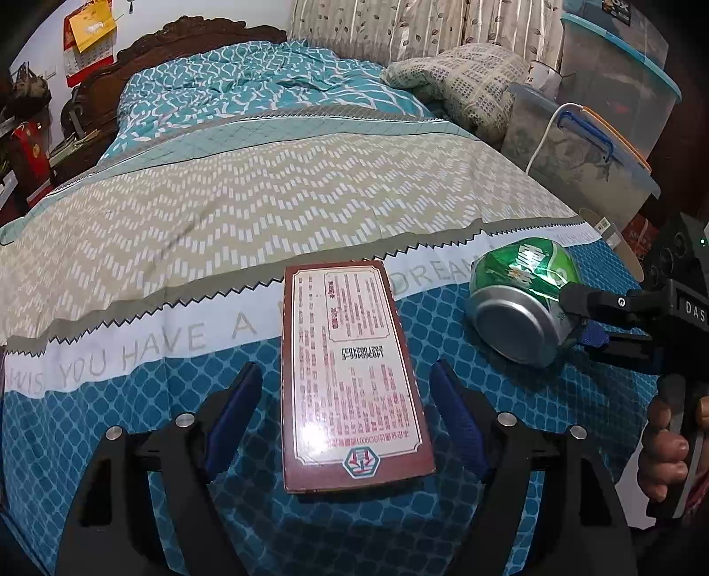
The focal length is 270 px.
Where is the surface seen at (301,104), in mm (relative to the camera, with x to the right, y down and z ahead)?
(-115, -478, 544)

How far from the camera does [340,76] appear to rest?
0.841 metres

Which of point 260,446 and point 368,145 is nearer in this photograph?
point 260,446

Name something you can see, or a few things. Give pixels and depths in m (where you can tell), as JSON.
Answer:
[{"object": "carved wooden headboard", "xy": [177, 44]}, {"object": "folded blanket", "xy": [465, 84], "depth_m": 0.503}, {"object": "bedspread", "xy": [96, 410]}, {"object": "flat brown-edged box", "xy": [352, 372], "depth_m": 0.114}, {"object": "crushed green drink can", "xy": [523, 301], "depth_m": 0.125}]

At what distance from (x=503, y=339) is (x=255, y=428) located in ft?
0.495

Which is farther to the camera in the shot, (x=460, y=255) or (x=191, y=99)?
(x=191, y=99)

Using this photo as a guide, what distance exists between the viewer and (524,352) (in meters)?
0.138

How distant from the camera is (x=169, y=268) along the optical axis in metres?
0.181

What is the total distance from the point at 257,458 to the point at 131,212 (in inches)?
11.22

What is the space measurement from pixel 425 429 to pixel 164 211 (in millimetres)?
295

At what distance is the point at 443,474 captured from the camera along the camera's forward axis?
0.114 m

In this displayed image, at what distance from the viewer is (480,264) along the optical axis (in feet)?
0.515

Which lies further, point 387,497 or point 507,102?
point 507,102

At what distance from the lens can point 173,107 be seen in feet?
1.961

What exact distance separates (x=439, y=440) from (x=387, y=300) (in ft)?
0.271

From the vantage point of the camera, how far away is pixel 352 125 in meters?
0.426

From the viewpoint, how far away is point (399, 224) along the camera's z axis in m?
0.237

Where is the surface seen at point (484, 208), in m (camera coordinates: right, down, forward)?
(0.164, -0.106, 0.284)
